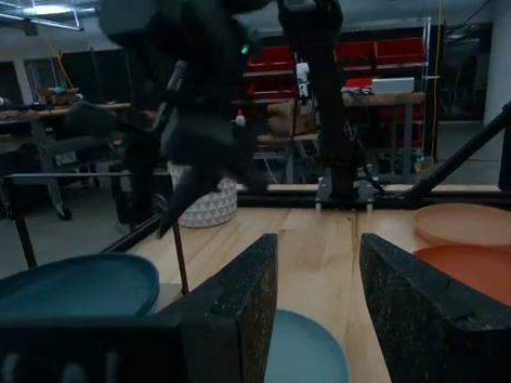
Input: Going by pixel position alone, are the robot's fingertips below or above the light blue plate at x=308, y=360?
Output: In the picture, the robot's fingertips are above the light blue plate at x=308, y=360.
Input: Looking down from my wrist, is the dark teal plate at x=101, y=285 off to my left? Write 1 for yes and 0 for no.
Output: 1
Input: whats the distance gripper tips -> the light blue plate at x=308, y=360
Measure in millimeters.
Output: I estimate 276 mm.
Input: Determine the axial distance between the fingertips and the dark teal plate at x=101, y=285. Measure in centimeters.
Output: 22.1 cm along the approach axis.
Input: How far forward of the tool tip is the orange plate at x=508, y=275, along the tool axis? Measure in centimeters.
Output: 28.9 cm forward.
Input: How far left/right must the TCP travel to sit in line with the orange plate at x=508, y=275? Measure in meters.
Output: It comes to 0.267 m right.
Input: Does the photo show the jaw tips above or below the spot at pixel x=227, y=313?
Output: The jaw tips appear above the spot at pixel x=227, y=313 in the photo.
